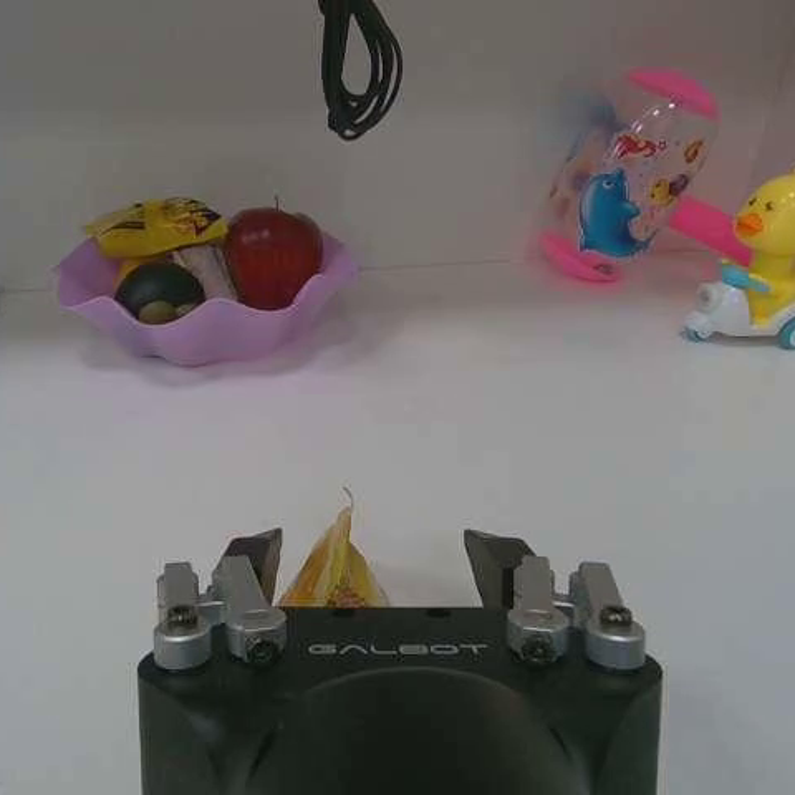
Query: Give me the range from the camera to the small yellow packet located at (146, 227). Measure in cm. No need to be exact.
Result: ~47 centimeters.
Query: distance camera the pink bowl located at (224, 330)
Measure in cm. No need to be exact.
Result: ~41 centimeters.
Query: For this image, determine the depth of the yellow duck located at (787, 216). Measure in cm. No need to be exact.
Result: ~43 centimeters.
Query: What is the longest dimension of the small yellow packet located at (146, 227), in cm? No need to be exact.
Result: ~9 centimeters.
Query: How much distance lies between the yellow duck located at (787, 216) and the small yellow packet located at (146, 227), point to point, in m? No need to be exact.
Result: ~0.44 meters.
